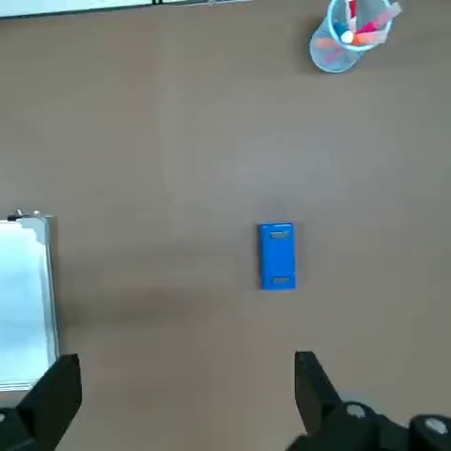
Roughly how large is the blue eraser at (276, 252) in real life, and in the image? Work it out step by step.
Physical span ~ 10.8 cm
Opposite edges: (276, 222), (278, 289)
Apparent span = sqrt((278 - 276)**2 + (289 - 222)**2) = 67 px
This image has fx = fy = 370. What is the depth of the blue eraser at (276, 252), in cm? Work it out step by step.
Depth = focal length * physical span / apparent span = 370 * 10.8 / 67 = 59.6 cm
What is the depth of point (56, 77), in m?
0.594
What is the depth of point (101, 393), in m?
0.631
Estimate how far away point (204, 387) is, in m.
0.629
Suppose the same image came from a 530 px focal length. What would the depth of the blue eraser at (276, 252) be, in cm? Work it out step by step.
Depth = focal length * physical span / apparent span = 530 * 10.8 / 67 = 85.4 cm
